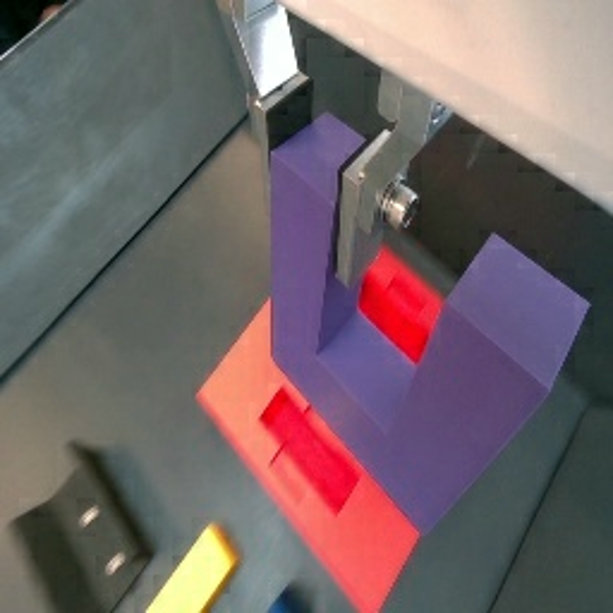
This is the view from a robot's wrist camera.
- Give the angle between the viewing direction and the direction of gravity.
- 25 deg
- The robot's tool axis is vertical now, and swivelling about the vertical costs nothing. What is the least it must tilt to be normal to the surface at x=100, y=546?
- 1 deg
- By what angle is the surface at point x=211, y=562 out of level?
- 1 deg
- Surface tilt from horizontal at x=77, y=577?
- 52 deg
